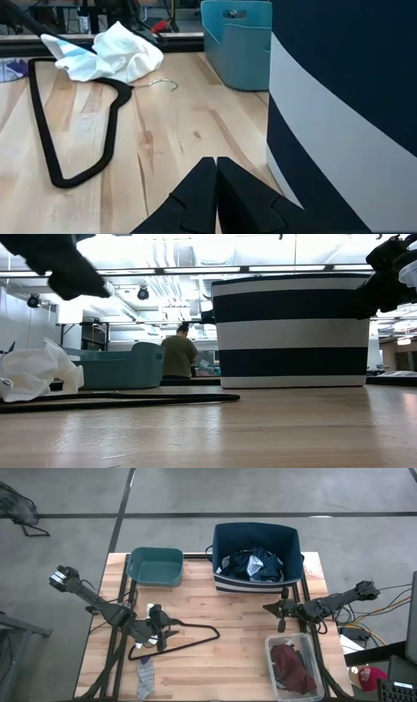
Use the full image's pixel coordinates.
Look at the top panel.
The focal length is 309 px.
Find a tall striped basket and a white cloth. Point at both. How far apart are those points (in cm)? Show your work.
Tall striped basket: pixel (383, 95), depth ≈ 14.5 cm
White cloth: pixel (114, 52), depth ≈ 57.3 cm
Offset in the image plane ≈ 26.5 cm
Depth offset = 57.3 - 14.5 = 42.8 cm
Distance = √(offset in the image plane² + depth offset²) = √(26.5² + 42.8²) = 50.3 cm
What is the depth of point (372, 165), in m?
0.162
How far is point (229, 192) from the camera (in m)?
0.081
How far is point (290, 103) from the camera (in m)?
0.275
